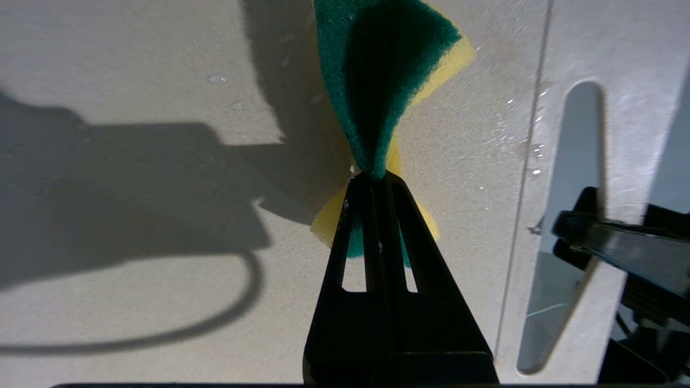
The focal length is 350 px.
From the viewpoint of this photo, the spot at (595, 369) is one hundred ninety-eight millimetres away.
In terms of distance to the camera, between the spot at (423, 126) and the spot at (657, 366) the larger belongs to the spot at (657, 366).
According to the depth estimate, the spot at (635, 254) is one hundred fifty-three millimetres from the camera.
